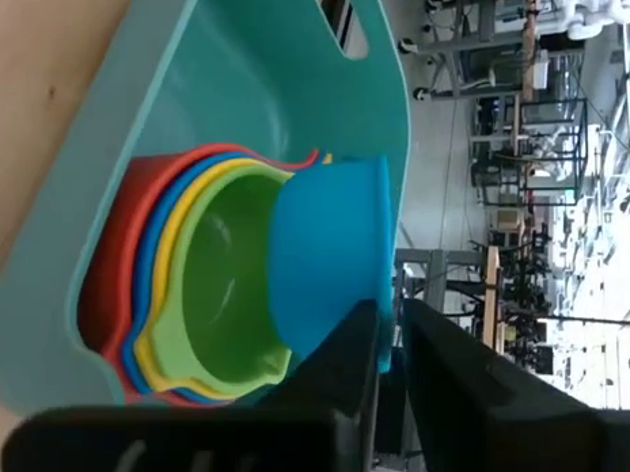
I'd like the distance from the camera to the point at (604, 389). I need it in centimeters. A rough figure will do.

Around 305 centimeters

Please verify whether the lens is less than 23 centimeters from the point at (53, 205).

Yes

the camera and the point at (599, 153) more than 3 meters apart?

Yes

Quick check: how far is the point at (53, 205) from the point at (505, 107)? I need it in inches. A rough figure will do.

Around 198 inches

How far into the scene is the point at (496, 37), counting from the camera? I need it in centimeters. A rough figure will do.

Around 308 centimeters

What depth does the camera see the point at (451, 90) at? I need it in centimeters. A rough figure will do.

Around 360 centimeters

